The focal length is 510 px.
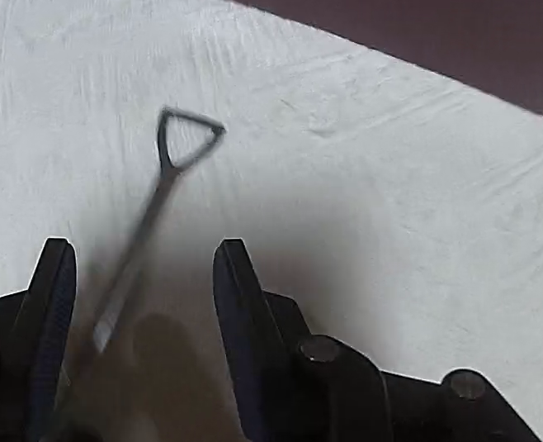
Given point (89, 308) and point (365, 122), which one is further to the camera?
point (365, 122)

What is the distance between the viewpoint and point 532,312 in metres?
0.166

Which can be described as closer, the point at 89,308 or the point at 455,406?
the point at 455,406

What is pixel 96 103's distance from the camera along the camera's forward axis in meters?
0.174

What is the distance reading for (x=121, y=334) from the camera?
5.76 inches

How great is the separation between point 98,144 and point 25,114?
33mm

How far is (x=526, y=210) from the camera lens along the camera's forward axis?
18.1 centimetres

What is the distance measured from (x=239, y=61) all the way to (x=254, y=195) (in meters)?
0.057

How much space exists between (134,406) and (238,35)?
0.472 ft

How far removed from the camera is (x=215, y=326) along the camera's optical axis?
0.497 ft

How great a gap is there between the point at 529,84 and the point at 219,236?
139 mm

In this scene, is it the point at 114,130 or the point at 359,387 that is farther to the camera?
the point at 114,130

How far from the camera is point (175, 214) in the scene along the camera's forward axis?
6.44 inches

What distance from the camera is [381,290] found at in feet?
0.534

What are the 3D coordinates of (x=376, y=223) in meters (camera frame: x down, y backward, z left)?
(0.002, -0.171, -0.036)

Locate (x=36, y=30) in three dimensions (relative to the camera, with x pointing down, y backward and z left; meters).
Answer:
(-0.078, -0.184, 0.096)

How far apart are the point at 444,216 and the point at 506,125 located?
0.179ft

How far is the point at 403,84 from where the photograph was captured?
0.641 ft

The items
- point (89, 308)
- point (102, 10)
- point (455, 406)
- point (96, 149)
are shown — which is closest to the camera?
point (455, 406)

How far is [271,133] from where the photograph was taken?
0.587 feet

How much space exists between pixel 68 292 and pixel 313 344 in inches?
2.05

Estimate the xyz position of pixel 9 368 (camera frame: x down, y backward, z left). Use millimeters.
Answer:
(26, -73, 41)

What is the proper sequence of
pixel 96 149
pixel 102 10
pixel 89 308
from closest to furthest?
pixel 89 308 < pixel 96 149 < pixel 102 10
